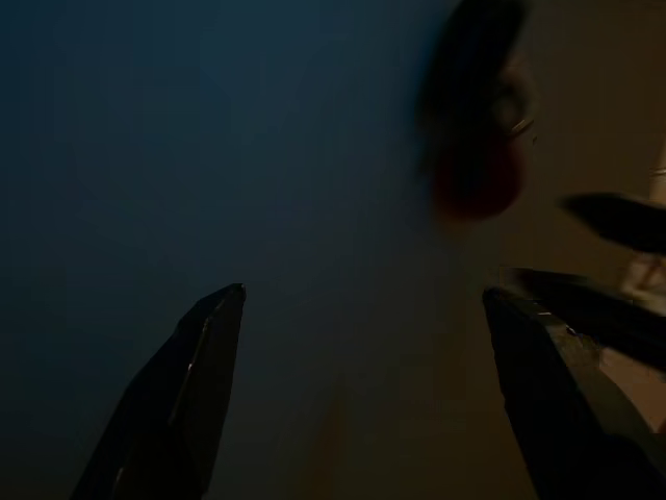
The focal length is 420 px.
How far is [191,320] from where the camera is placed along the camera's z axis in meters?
0.083

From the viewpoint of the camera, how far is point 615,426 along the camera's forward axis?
6.2 cm

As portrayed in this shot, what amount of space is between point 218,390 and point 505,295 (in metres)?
0.067

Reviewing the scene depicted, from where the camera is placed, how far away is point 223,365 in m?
0.091

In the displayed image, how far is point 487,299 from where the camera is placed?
0.101 m

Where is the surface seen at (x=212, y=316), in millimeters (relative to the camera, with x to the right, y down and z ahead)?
(-25, 13, 85)

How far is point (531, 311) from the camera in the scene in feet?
0.280

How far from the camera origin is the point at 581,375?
6.9cm

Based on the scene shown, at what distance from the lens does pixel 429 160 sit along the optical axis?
207 mm

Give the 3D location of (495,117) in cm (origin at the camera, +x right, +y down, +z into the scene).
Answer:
(8.0, -6.6, 20.4)

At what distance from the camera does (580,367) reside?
0.232 ft

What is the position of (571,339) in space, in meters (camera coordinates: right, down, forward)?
(0.044, 0.016, 0.076)

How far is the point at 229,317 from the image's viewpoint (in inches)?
3.77
